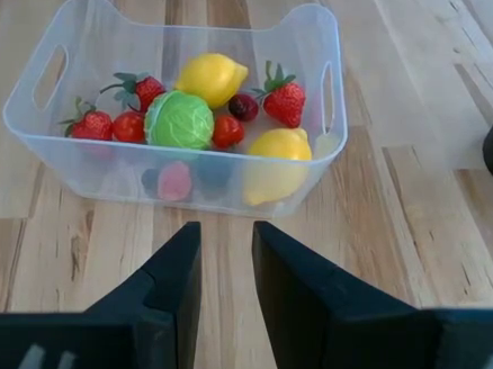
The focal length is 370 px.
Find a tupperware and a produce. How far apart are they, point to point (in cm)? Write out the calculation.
Tupperware: pixel (106, 44), depth ≈ 32.4 cm
Produce: pixel (211, 78), depth ≈ 28.0 cm
Gap across the image ≈ 10.0 cm
Depth gap = 32.4 - 28.0 = 4.4 cm
Distance = sqrt(gap across the image^2 + depth gap^2) = sqrt(10.0^2 + 4.4^2) = 10.9 cm
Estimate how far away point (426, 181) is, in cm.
27.0
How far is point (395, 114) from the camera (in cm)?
30.5
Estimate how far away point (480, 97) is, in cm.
31.2
